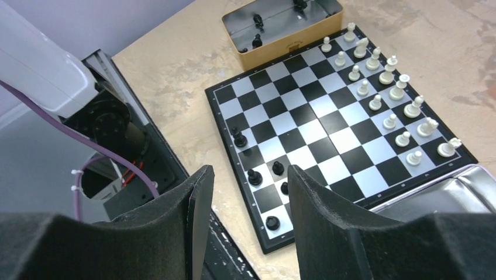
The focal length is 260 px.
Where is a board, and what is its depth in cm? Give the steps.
Location: (310, 126)
Edge pixels: (235, 172), (417, 92)
Size in the image = sqrt((417 - 235)^2 + (172 - 92)^2) = 199 px
True size: about 28.1 cm
Depth = focal length * true size / size in the image = 260 * 28.1 / 199 = 36.7 cm
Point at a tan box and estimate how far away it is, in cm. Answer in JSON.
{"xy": [321, 23], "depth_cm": 40.7}
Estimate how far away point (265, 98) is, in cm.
40.3
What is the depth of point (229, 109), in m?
0.407
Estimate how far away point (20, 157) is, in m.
0.474
